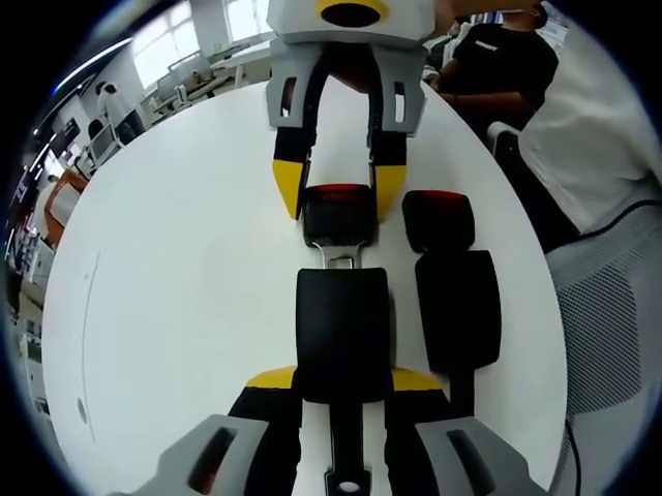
[request] Guess how far pixel column 173, row 276 is from the lens.
[reply] approx. 14.9 cm
[request] i need the depth for pixel column 173, row 195
[reply] approx. 19.3 cm
[request] How far back from the lens is pixel column 337, row 95?
[reply] approx. 28.2 cm
